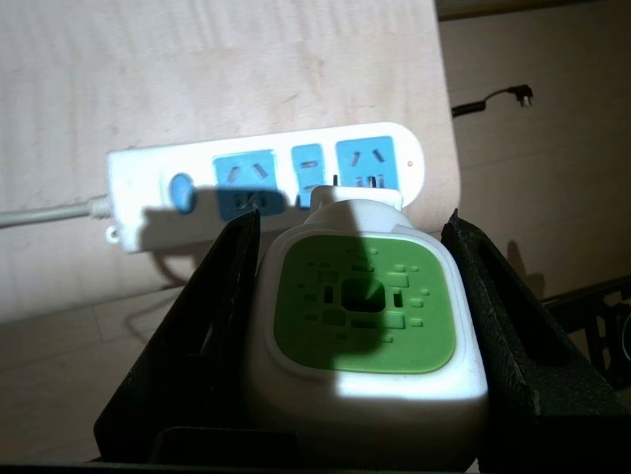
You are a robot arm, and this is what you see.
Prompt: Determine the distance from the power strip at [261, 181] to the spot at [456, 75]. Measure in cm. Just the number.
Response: 100.5

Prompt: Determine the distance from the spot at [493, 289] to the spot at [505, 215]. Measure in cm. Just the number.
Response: 119.9

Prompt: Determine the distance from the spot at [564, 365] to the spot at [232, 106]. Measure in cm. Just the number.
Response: 22.6

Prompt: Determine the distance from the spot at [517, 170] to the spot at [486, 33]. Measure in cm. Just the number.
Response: 36.3

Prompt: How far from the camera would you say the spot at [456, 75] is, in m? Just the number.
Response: 1.080

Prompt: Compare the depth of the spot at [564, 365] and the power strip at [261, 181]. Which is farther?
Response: power strip at [261, 181]

